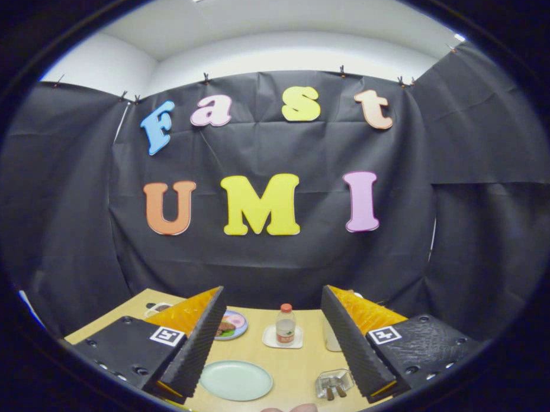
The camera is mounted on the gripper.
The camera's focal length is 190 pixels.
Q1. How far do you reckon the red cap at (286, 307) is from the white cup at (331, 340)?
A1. The red cap at (286, 307) and the white cup at (331, 340) are 20.5 centimetres apart.

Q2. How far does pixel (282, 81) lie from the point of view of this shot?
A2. The picture puts pixel (282, 81) at a depth of 83.0 centimetres.

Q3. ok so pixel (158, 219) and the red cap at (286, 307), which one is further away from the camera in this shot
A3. Between pixel (158, 219) and the red cap at (286, 307), the more distant from the lens is pixel (158, 219).

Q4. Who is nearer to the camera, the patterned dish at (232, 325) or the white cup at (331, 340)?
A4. In the depth comparison of the patterned dish at (232, 325) and the white cup at (331, 340), the closer one is the white cup.

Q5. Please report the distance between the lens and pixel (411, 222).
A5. Pixel (411, 222) appears at a camera distance of 75.3 centimetres.

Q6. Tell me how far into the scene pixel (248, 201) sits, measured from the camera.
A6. From the lens, pixel (248, 201) is about 83.7 centimetres away.

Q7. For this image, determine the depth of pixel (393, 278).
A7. Pixel (393, 278) has a depth from the camera of 76.7 centimetres.

